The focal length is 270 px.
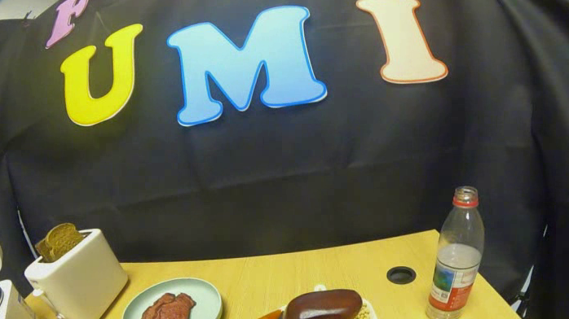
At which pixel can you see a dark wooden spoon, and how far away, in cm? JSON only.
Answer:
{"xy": [315, 316], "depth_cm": 7.3}

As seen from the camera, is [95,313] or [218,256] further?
[218,256]

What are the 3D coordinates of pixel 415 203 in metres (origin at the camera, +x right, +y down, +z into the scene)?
(0.307, 0.109, 0.550)

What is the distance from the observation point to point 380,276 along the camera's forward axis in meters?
0.396

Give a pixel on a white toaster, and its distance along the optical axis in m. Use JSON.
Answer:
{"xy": [80, 281], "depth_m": 0.331}

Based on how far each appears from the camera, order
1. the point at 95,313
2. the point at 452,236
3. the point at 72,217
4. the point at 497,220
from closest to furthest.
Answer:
the point at 452,236
the point at 95,313
the point at 497,220
the point at 72,217

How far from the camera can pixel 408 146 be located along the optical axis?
0.537 metres

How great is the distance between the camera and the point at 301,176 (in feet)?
1.898

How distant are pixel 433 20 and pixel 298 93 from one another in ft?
1.355

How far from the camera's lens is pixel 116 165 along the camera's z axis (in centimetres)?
61.2

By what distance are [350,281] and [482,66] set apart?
24.68 inches

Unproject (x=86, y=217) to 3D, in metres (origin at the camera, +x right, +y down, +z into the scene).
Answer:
(-0.624, 0.171, 0.627)

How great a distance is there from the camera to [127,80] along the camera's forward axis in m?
0.572

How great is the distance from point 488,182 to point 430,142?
0.187 meters

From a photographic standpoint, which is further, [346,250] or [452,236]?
[346,250]

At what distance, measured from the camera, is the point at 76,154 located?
60.3 cm

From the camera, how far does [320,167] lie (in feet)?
1.867

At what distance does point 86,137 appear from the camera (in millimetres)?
600

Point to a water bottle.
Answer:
[456,257]

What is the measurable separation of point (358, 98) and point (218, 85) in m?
0.312
